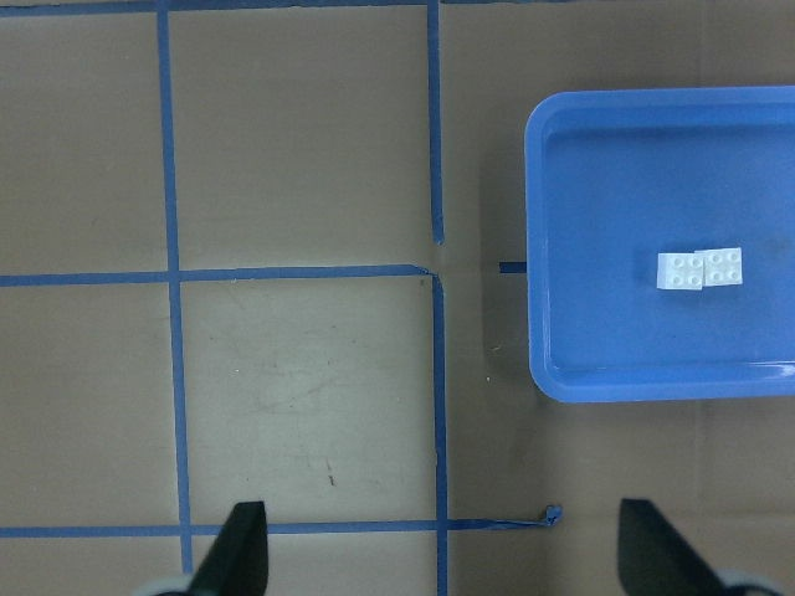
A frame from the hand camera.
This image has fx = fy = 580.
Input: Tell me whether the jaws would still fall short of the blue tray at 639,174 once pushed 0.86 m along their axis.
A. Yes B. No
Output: B.
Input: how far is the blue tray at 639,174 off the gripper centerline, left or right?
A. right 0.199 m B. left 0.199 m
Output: A.
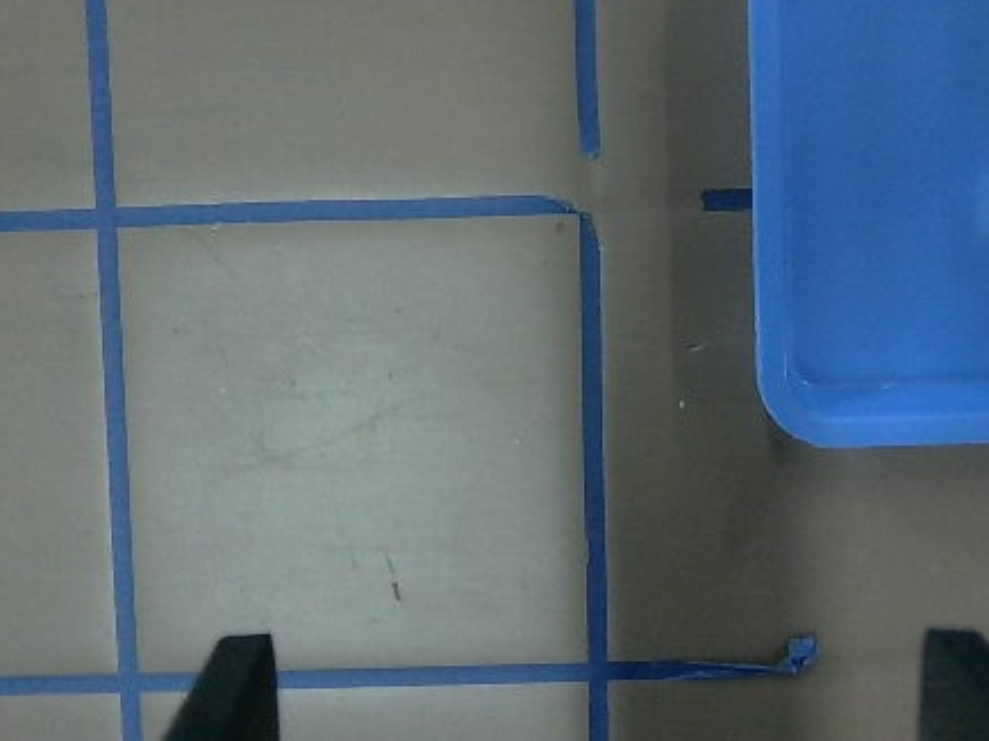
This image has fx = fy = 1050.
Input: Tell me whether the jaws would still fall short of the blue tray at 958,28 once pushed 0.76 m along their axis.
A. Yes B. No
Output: B.
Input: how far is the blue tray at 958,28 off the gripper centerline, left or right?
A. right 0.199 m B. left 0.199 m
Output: A.
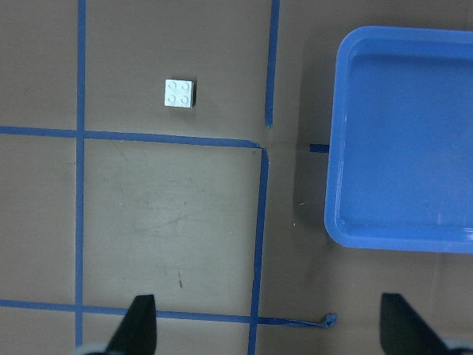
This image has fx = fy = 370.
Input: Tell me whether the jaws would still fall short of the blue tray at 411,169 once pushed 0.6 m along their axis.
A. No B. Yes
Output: A.
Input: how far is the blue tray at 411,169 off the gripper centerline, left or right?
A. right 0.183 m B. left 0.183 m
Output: A.
